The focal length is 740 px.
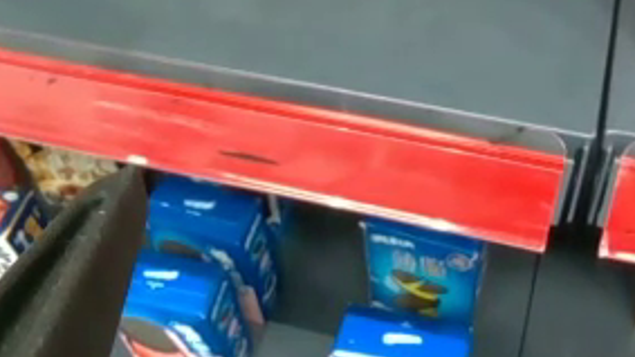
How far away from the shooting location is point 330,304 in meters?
0.627

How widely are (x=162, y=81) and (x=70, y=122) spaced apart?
0.049 metres

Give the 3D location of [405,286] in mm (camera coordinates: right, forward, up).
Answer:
(71, 587, -87)

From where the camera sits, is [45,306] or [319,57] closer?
[45,306]

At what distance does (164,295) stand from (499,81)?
30.5 centimetres

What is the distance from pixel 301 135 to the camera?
293 millimetres

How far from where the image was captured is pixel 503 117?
27.7cm

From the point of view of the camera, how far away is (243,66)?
319 mm

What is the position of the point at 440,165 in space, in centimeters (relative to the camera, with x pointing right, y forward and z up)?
(4.8, 27.9, 0.5)

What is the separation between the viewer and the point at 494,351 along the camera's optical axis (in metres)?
0.606

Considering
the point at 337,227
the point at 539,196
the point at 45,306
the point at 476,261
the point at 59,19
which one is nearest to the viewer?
the point at 45,306

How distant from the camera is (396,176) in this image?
0.288 metres

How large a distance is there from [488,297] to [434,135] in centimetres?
39.8

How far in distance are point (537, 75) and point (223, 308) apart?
31.1 centimetres

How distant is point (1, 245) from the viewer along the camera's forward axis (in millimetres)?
553

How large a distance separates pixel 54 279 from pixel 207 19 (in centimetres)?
26.2

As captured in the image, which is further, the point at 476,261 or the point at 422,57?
the point at 476,261

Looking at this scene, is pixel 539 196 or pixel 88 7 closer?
pixel 539 196

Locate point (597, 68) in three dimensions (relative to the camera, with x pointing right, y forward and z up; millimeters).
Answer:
(112, 288, 44)

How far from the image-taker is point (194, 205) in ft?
1.818

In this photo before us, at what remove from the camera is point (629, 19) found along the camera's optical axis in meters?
0.304

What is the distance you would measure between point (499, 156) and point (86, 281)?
0.198 meters

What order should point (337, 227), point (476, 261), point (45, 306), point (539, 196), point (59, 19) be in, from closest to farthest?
1. point (45, 306)
2. point (539, 196)
3. point (59, 19)
4. point (476, 261)
5. point (337, 227)
